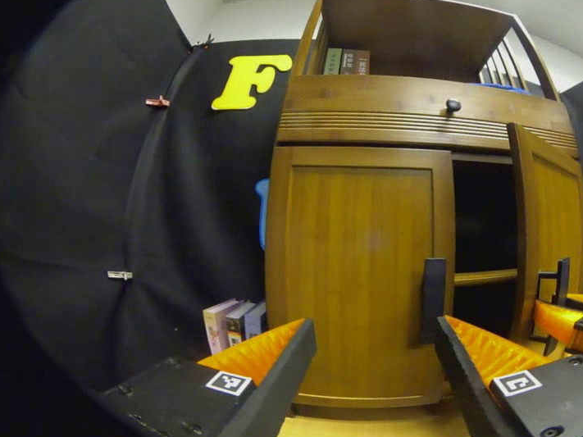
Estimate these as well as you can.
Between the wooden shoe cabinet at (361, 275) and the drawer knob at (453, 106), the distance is 33.2 cm.
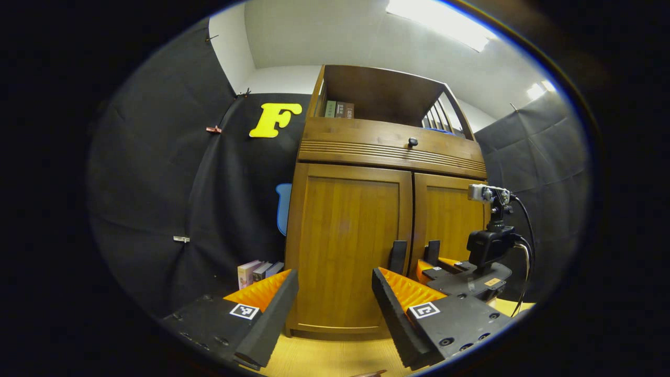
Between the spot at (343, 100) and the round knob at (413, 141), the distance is 59.4 cm.
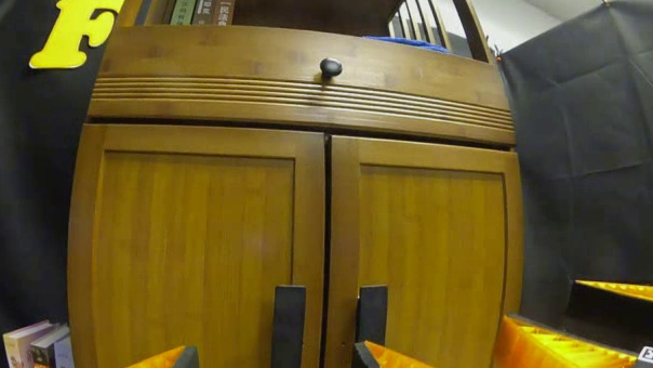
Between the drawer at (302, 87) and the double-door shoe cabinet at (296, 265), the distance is 23.0 cm.
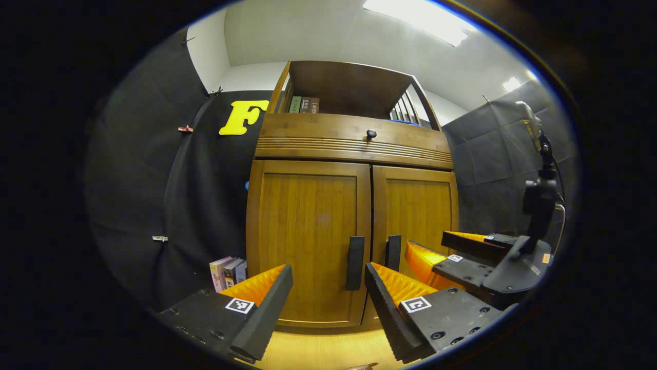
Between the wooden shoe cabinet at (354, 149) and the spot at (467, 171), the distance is 102.0 cm.
